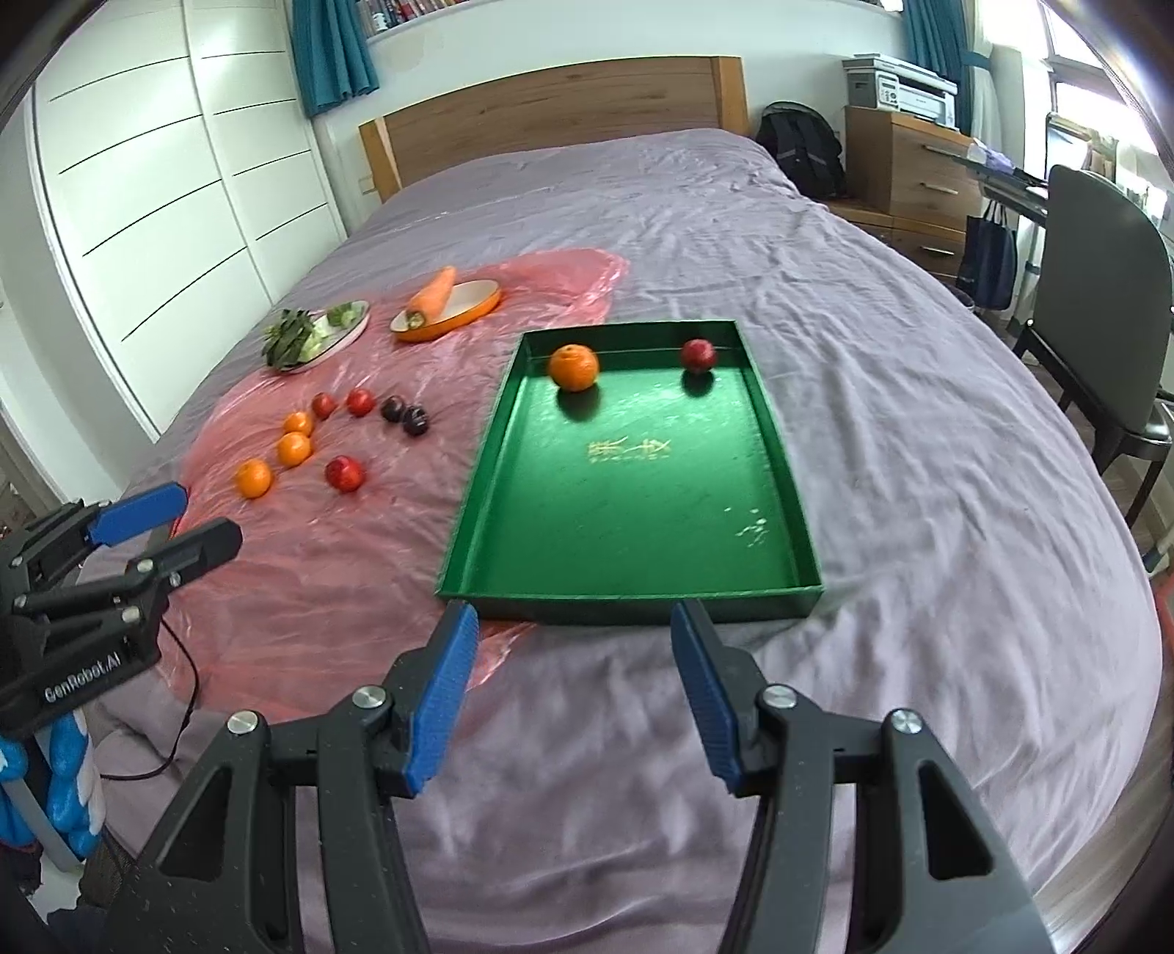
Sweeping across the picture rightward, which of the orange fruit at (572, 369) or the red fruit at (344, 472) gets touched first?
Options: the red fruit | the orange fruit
the red fruit
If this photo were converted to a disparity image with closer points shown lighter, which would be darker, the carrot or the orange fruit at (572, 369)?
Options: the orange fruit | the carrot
the carrot
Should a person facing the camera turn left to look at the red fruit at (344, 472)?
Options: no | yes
no
